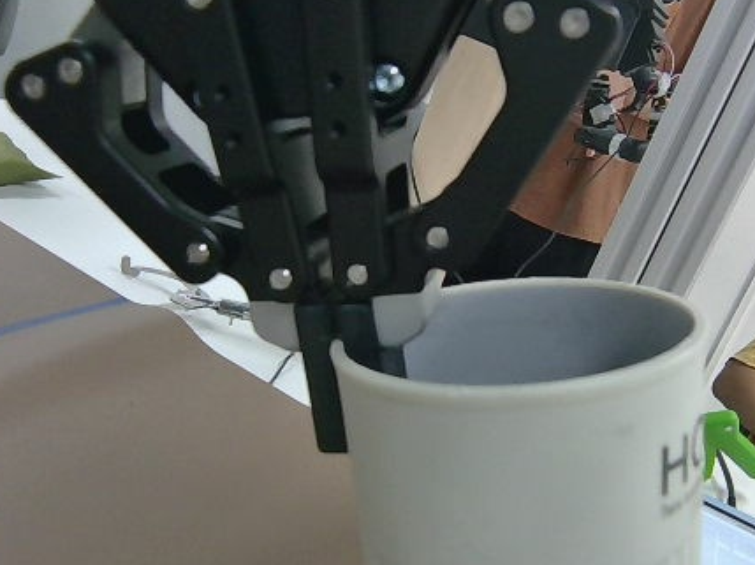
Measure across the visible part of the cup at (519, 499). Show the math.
True size ≈ 6.5 cm
Edge pixels: (358, 499), (699, 499)
Apparent size = 699 - 358 = 341 px
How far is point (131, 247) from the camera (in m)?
1.070
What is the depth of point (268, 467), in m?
0.574
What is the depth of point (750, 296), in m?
2.342
